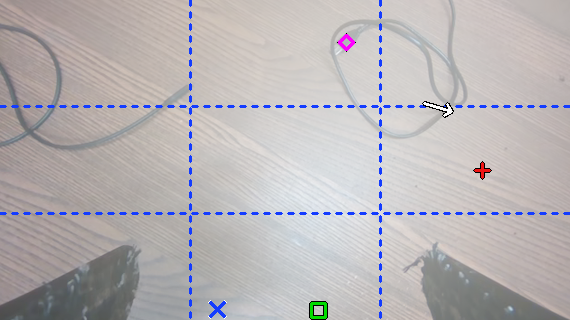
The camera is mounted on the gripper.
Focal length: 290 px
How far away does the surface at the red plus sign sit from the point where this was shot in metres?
0.383
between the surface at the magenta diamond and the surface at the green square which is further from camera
surface at the magenta diamond
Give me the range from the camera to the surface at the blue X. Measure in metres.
0.316
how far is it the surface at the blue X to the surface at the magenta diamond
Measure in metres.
0.360
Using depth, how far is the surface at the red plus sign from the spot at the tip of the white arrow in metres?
0.087
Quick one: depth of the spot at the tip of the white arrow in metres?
0.392
